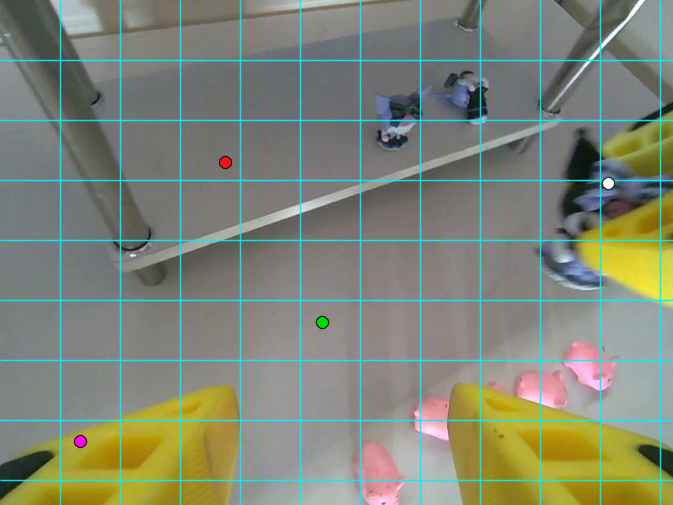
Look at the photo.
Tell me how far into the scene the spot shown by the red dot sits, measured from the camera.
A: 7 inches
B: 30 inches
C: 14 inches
C
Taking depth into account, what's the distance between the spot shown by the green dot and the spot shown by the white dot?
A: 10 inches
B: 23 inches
A
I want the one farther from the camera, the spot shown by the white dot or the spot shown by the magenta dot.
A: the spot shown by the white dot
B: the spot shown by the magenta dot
A
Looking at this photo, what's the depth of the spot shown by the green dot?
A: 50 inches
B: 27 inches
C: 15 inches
C
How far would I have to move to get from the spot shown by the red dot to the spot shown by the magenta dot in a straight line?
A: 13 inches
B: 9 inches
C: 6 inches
A
